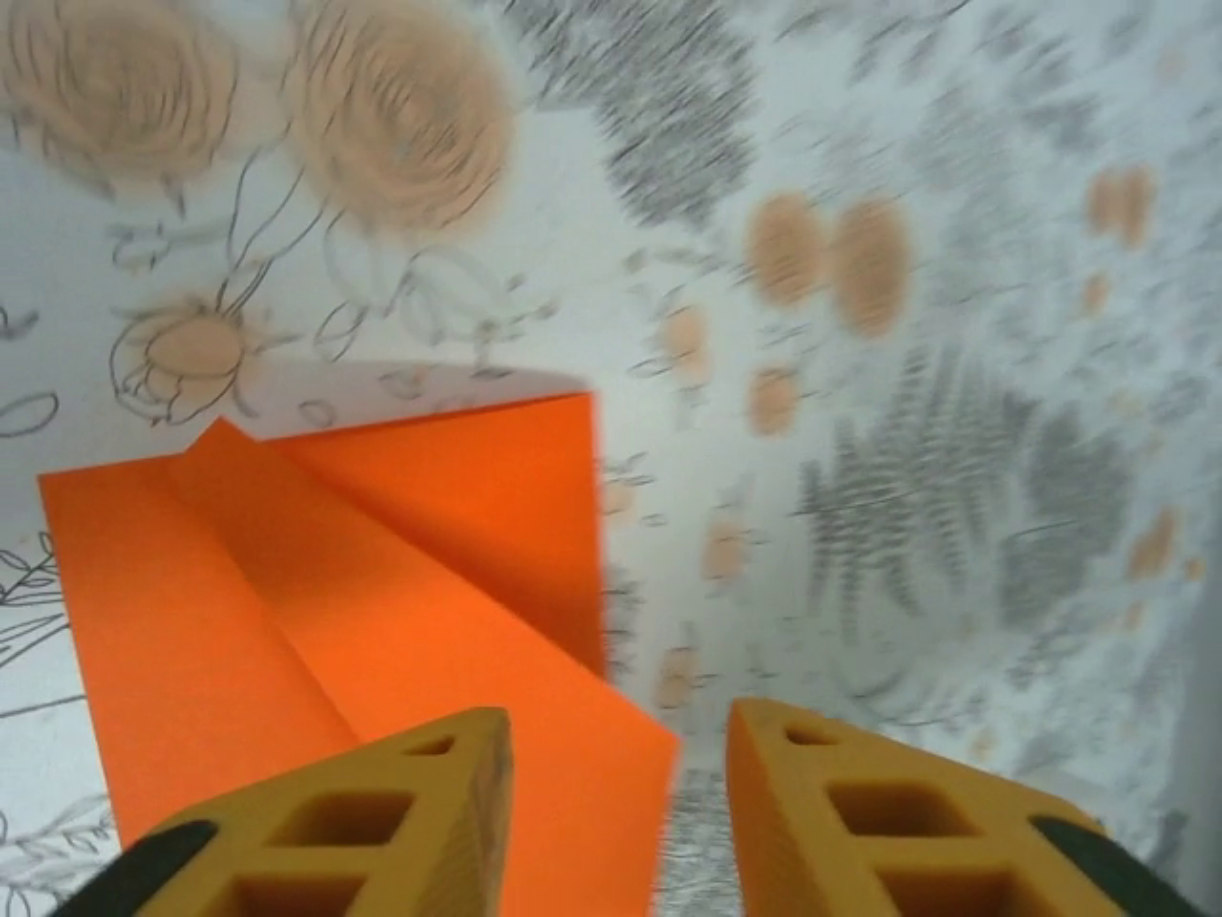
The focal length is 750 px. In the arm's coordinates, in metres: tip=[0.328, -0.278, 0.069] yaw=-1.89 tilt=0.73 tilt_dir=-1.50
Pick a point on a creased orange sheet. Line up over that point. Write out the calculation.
Creased orange sheet: at (264, 629)
Going straight down, the gripper lands at: (413, 605)
Error right in the picture ≈ -0.026 m
Error up in the picture ≈ 0.001 m
Picture right, in the arm's axes = (cos(yaw), sin(yaw)) = (cos(-1.89), sin(-1.89)) = (-0.314, -0.949)
Picture up, in the arm's axes = (-sin(yaw), cos(yaw)) = (0.949, -0.314)
Move = error right × picture right + error up × picture up = -0.026 × (-0.314, -0.949) + 0.001 × (0.949, -0.314) = (0.009, 0.024) m
Goal = tip + move = (0.328, -0.278) + (0.009, 0.024) = (0.337, -0.254) m
Length of the move = √(0.009² + 0.024²) = 0.026 m
Lined up to begin with (within 0.02 m)? 0.026 ≥ 0.02, so no
